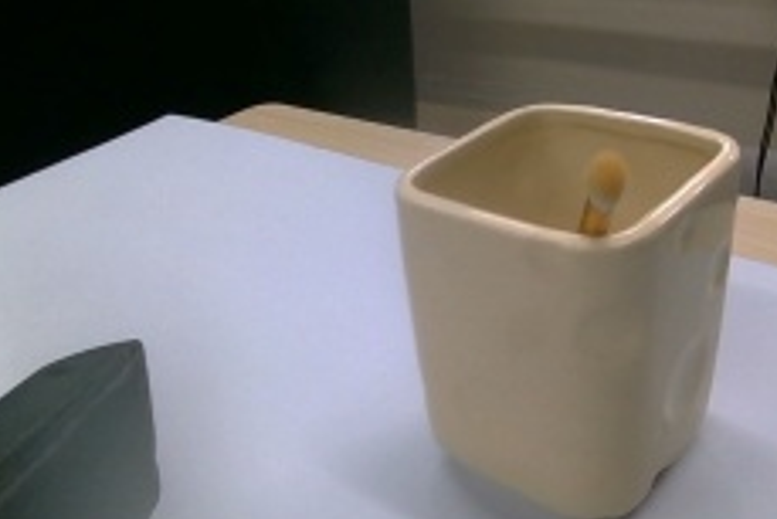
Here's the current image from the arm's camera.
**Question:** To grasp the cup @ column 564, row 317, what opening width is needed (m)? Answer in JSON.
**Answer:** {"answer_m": 0.10}

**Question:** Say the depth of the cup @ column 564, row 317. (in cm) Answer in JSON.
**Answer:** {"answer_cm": 19}

